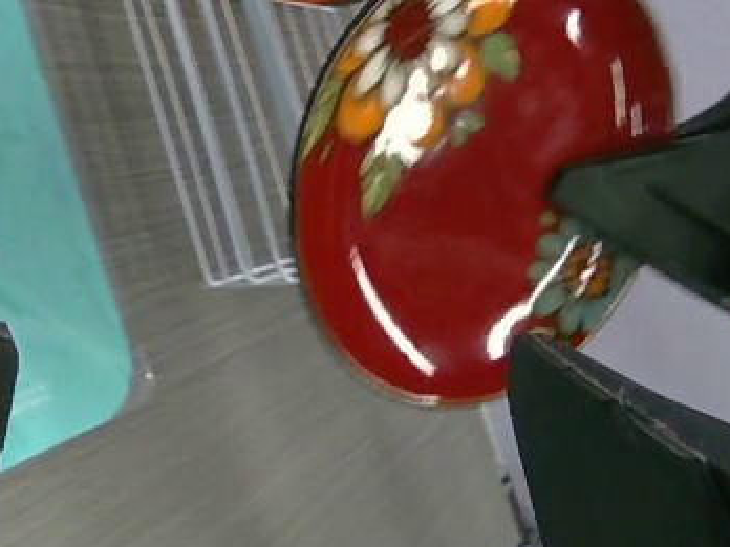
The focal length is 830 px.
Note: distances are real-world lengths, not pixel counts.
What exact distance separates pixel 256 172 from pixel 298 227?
1.118 feet

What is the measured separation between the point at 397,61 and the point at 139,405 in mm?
252

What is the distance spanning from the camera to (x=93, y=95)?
443 millimetres

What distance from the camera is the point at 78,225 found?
411 mm

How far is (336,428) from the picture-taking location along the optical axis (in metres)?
0.578

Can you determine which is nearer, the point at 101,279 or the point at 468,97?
the point at 468,97

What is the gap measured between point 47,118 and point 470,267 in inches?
9.74

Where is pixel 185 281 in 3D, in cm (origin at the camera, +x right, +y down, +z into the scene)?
(-10.5, 0.5, 47.6)

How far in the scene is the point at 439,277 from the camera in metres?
0.278

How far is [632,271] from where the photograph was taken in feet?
1.050

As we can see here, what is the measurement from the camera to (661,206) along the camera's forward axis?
305mm

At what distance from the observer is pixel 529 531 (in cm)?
83.1

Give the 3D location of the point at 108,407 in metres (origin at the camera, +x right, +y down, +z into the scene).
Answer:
(-0.127, 0.066, 0.400)

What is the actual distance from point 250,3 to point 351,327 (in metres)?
0.208

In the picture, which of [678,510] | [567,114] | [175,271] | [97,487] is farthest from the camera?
[175,271]

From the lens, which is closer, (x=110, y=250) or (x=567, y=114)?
(x=567, y=114)

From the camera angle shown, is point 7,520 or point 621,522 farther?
point 7,520

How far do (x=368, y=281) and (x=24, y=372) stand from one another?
0.624 ft

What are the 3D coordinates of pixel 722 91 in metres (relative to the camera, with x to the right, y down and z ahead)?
(0.317, -0.163, 0.757)

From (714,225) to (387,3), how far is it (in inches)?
6.02

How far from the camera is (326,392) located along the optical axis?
57.6cm

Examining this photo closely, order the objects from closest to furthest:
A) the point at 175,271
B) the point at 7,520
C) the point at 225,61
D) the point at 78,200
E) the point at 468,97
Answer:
the point at 468,97 → the point at 7,520 → the point at 78,200 → the point at 175,271 → the point at 225,61

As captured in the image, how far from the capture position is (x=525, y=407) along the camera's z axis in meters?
0.142
